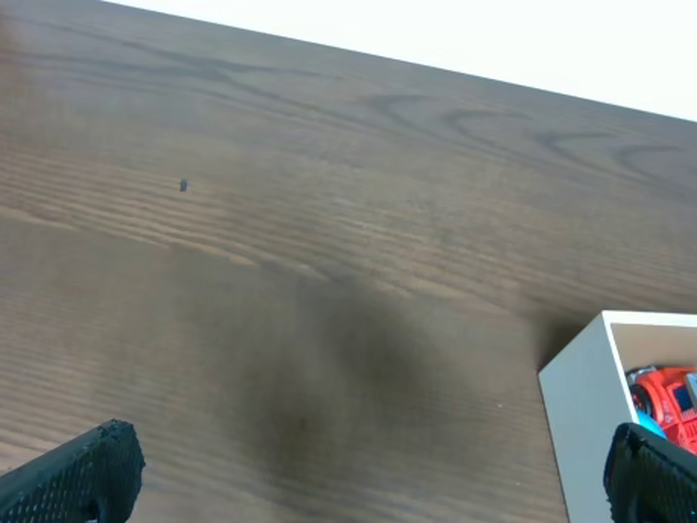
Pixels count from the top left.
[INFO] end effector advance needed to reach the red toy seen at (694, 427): 6.8 inches.
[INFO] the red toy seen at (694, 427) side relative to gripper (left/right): Right.
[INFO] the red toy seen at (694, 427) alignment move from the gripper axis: Right: 8.5 inches; down: 6.3 inches.
